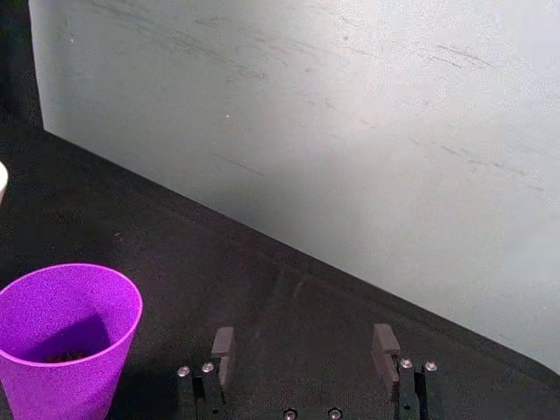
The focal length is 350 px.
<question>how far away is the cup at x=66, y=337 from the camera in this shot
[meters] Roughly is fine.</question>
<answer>0.21 meters</answer>
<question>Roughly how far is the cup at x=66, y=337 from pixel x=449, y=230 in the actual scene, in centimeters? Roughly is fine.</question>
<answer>65 centimeters</answer>
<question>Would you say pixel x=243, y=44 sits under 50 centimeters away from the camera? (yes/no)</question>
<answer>no</answer>
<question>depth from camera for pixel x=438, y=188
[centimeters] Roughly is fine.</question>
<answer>64 centimeters</answer>
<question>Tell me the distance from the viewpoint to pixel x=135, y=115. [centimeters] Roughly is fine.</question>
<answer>80 centimeters</answer>
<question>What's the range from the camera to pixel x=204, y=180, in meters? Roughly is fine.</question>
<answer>0.80 meters</answer>
